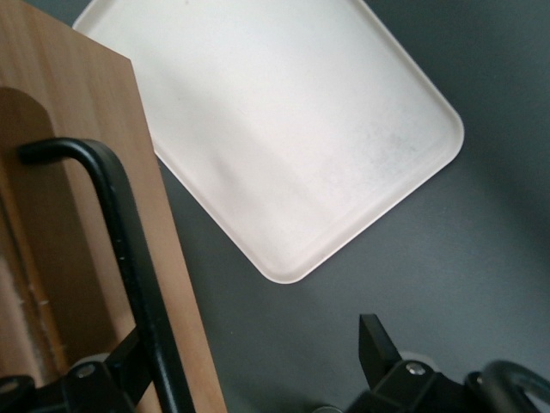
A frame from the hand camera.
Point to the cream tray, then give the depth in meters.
(284, 129), 0.37 m
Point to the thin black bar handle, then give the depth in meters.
(129, 249), 0.11 m
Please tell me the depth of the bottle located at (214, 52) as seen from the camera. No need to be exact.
Not found
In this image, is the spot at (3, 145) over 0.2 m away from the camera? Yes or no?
No
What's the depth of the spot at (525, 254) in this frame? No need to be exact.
~0.36 m
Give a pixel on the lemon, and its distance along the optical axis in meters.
No lemon visible
